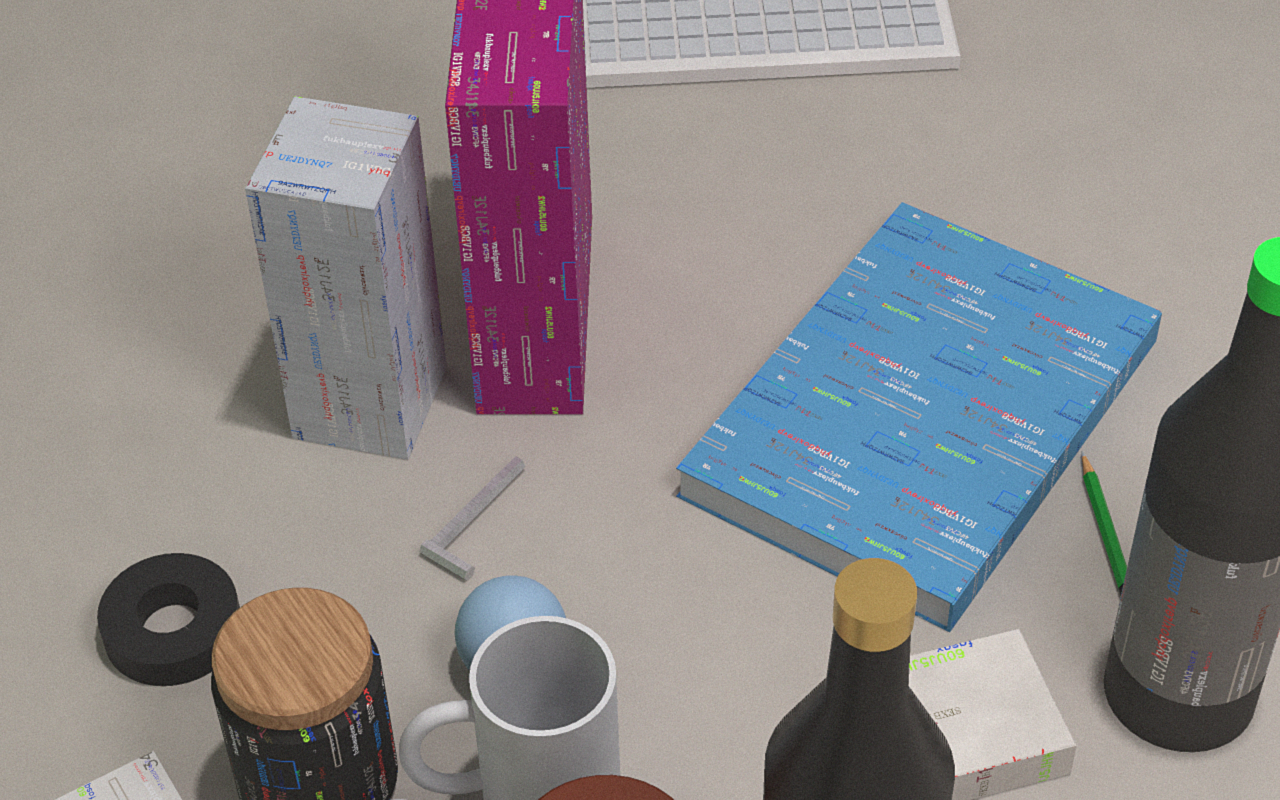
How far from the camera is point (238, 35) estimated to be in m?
1.556

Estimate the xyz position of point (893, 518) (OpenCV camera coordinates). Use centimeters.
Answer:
(13.2, 6.2, 124.2)

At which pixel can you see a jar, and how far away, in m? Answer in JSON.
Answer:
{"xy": [303, 700], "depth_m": 1.067}

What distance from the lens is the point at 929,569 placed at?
1.219 meters

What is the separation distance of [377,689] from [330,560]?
0.177 meters

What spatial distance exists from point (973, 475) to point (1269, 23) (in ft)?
1.527

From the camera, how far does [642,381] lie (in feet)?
4.408

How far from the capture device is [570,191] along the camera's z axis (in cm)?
120.1

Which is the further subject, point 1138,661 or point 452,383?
point 452,383

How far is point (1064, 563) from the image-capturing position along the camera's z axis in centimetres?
125.1

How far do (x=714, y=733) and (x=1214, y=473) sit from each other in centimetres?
29.3

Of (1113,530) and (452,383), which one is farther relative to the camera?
(452,383)

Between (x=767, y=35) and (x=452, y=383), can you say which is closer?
(x=452, y=383)

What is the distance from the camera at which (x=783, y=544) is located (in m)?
1.261

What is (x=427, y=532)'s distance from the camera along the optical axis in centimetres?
127.3

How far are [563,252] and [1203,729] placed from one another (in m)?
0.400

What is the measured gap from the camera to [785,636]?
1.223 m

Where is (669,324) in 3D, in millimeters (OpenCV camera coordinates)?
(17, -44, 1373)

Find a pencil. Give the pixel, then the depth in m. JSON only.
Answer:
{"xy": [1104, 522], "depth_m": 1.260}
